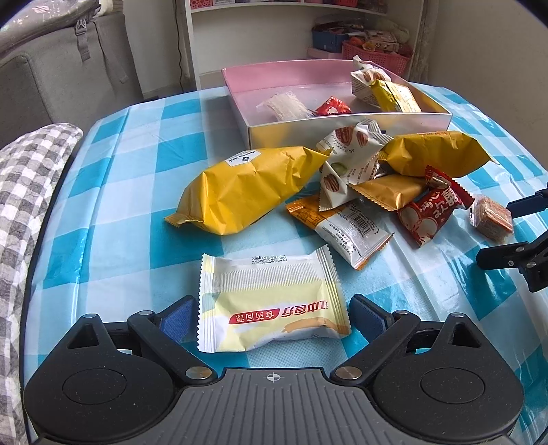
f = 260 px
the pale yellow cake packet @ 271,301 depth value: 14.1cm.
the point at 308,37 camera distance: 103.6cm.
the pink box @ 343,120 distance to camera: 21.0cm.
